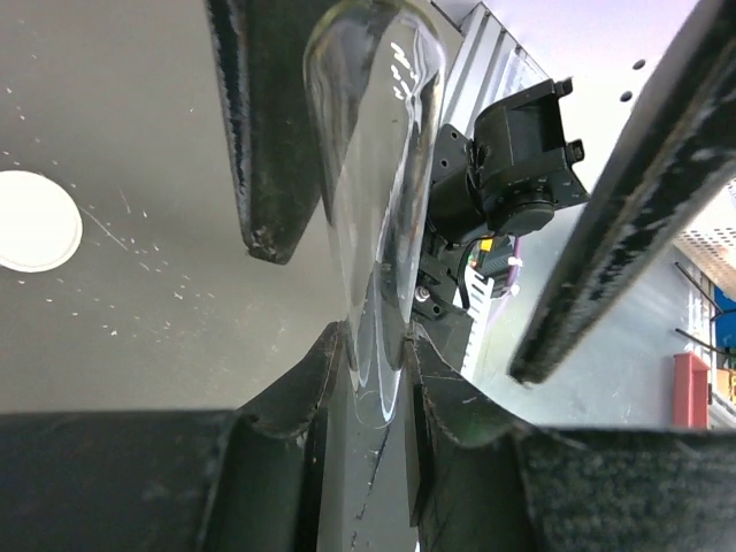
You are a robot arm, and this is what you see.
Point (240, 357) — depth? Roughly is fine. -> Roughly 29 centimetres from the viewpoint.
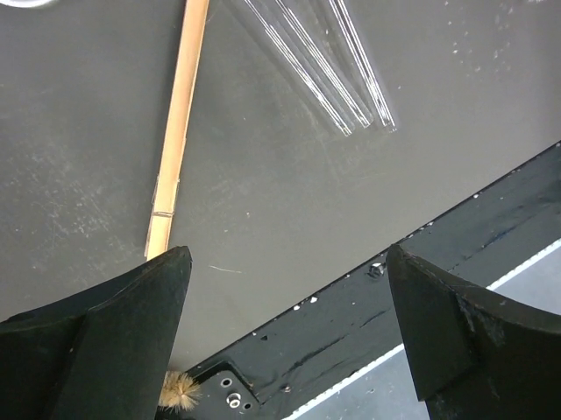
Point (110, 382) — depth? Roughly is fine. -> Roughly 8 centimetres from the viewpoint.
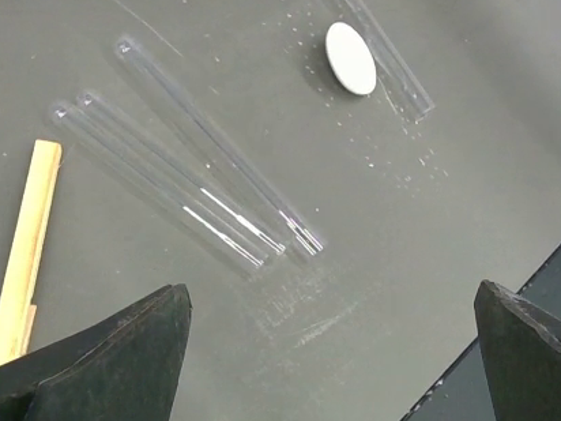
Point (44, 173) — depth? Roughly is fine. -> Roughly 29 centimetres from the viewpoint.
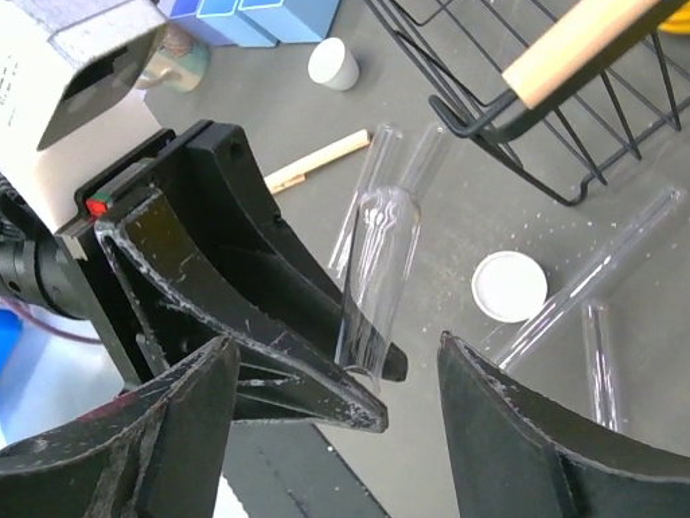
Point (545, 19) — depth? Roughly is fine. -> Roughly 42 centimetres from the viewpoint.
